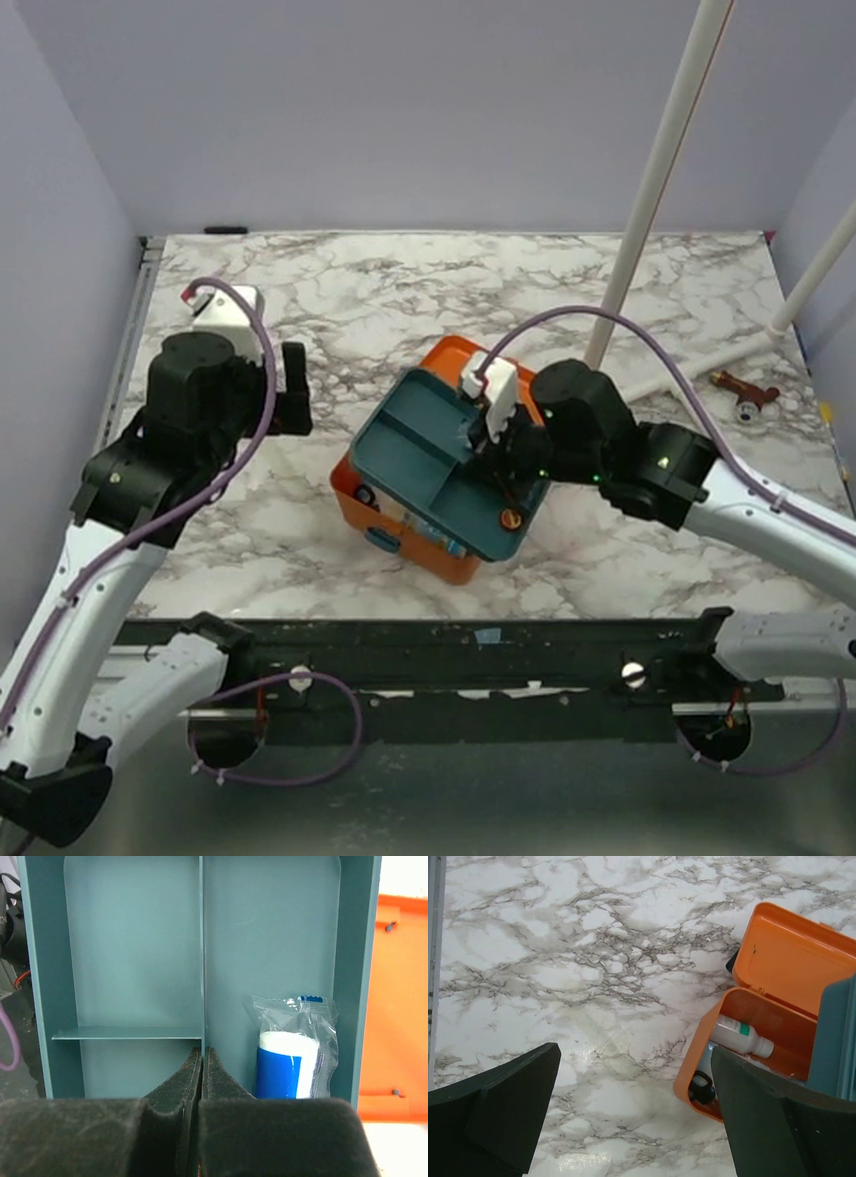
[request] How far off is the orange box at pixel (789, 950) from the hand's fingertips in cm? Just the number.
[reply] 34.5
